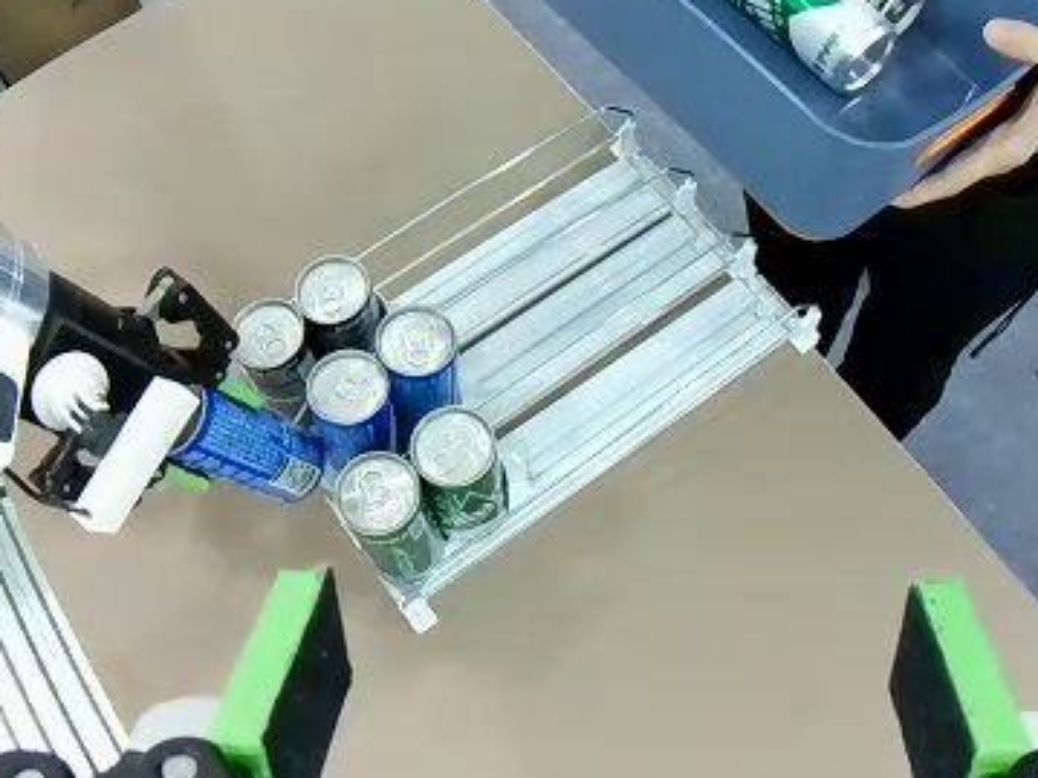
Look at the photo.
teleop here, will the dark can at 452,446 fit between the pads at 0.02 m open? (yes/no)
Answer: no
